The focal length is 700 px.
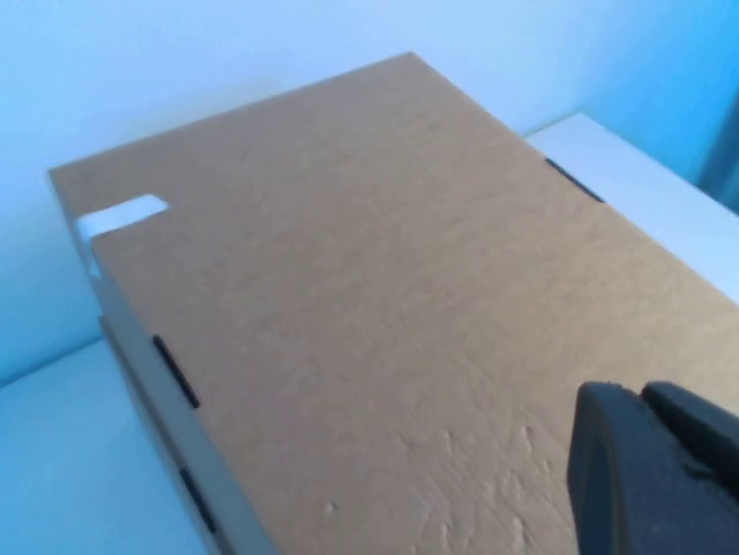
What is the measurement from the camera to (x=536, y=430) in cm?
28.4

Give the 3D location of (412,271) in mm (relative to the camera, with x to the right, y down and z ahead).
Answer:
(20, -6, 340)

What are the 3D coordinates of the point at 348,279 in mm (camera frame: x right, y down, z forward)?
(-11, -2, 336)

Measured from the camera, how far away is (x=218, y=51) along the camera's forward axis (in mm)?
492

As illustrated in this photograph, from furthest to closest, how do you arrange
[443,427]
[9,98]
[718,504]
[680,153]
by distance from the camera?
[680,153], [9,98], [443,427], [718,504]

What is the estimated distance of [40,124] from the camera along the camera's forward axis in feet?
1.48

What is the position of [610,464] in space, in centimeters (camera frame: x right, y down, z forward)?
(3.1, 2.3, 9.2)

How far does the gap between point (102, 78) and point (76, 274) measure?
16.3 cm

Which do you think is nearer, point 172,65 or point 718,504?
point 718,504

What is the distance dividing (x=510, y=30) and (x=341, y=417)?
507mm

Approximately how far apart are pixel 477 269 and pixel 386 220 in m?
0.06

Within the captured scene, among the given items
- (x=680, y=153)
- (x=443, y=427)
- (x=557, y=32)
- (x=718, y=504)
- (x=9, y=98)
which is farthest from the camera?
(x=680, y=153)

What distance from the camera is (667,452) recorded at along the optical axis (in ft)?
0.30

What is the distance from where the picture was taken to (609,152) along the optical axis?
31.87 inches

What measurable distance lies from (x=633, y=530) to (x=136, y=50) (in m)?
0.46

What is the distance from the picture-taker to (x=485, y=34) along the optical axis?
651 mm

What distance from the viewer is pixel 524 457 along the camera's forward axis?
0.28m

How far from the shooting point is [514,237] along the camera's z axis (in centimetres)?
35.7

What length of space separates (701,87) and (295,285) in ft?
2.89

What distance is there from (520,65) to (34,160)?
469 mm

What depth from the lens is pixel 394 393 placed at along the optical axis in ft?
0.96

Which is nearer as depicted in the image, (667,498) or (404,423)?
(667,498)
